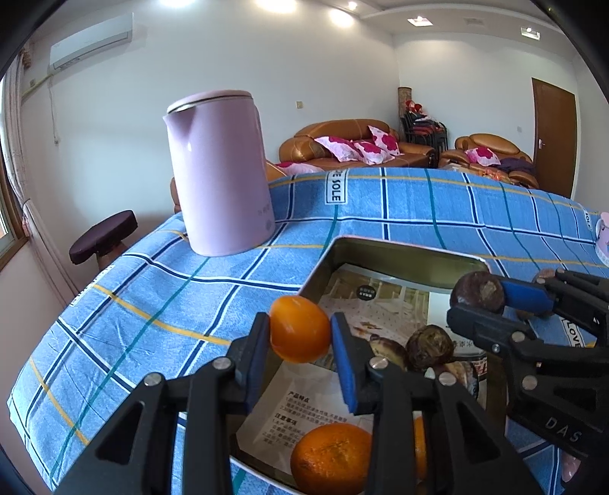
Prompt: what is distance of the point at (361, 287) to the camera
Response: 21.7 cm

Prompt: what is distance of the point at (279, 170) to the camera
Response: 103.6 cm

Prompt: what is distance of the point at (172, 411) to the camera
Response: 6.1 cm

